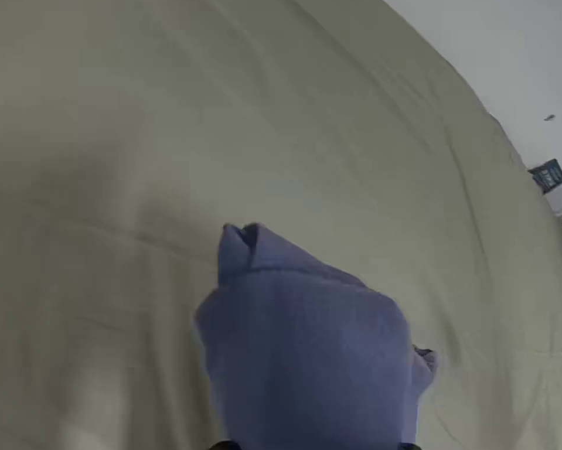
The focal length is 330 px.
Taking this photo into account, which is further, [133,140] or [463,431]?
[463,431]

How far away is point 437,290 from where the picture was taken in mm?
305

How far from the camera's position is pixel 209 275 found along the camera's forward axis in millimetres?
184

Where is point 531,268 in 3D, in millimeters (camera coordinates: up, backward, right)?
(-70, -571, 531)

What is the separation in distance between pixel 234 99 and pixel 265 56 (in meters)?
0.079

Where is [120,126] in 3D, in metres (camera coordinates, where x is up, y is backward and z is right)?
(0.064, -0.189, -0.099)

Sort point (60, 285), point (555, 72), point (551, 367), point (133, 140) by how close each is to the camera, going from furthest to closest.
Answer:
point (555, 72)
point (551, 367)
point (133, 140)
point (60, 285)

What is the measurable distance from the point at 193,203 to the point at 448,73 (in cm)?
83.5

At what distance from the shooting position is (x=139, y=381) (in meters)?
0.141

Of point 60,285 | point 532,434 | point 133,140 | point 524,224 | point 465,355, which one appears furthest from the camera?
point 524,224

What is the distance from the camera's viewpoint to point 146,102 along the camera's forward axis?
0.671 ft

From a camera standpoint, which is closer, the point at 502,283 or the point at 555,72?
the point at 502,283

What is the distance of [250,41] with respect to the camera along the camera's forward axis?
0.290m

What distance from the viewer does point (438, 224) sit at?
0.354m

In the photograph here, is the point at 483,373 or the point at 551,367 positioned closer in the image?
the point at 483,373

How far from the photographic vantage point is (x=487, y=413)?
0.291 m

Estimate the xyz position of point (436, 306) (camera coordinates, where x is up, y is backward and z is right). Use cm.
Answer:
(-7.7, -29.5, 15.4)

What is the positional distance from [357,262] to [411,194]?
0.447 feet

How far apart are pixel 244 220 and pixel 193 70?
12.7 cm

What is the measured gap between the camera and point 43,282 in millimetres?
135

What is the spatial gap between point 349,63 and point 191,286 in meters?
0.340

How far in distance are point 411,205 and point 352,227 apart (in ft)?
0.353

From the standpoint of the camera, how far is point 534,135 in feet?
3.304
